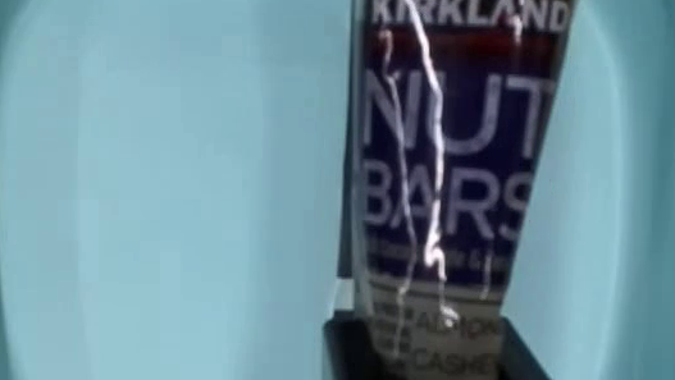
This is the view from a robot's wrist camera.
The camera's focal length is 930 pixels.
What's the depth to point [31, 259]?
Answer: Around 9.1 inches.
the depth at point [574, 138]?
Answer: Around 8.9 inches.
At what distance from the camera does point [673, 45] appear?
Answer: Around 8.3 inches.
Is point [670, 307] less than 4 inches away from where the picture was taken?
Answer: No.
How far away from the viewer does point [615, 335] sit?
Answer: Around 9.0 inches.
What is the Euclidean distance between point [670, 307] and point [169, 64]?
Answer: Around 5.2 inches.
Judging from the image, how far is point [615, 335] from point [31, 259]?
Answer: Around 5.7 inches.
